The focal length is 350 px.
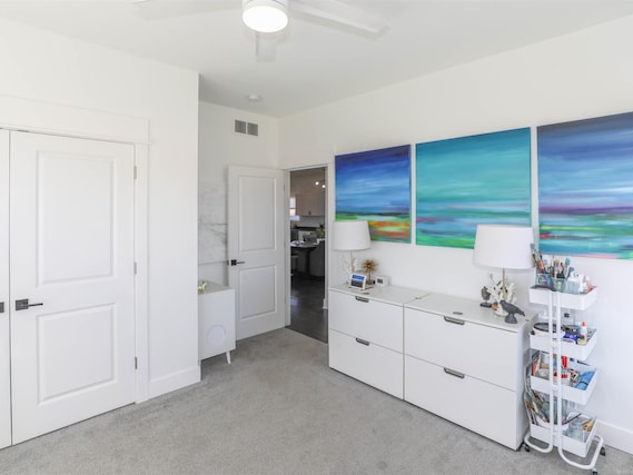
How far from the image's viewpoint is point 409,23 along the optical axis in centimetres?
228

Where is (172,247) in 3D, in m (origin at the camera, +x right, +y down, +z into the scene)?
(-1.21, 0.08, 2.91)

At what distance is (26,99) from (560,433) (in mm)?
3938

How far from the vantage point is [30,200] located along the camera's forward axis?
2.26 metres

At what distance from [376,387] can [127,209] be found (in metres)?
2.50

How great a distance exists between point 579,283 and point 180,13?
284 centimetres

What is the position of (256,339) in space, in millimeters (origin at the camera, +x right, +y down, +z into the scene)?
(-715, 1210, 4122)

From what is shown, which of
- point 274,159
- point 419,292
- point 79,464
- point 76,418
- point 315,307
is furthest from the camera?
point 315,307

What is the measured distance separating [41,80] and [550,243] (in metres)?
3.63

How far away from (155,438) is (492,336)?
92.0 inches

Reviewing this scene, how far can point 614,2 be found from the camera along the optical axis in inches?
82.2

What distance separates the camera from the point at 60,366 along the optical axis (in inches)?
94.6

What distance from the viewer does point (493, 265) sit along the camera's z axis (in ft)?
7.53

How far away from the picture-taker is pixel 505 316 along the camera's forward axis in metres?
2.46

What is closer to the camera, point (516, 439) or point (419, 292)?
point (516, 439)

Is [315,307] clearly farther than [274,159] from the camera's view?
Yes

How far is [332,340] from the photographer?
335cm

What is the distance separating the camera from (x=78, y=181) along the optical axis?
95.8 inches

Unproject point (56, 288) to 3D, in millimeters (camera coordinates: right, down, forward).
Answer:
(-1815, 357, 2373)

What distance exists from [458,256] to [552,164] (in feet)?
3.07

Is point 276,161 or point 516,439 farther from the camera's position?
point 276,161

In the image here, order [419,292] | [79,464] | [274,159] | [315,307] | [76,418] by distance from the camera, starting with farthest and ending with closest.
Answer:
[315,307], [274,159], [419,292], [76,418], [79,464]

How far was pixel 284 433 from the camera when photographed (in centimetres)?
241
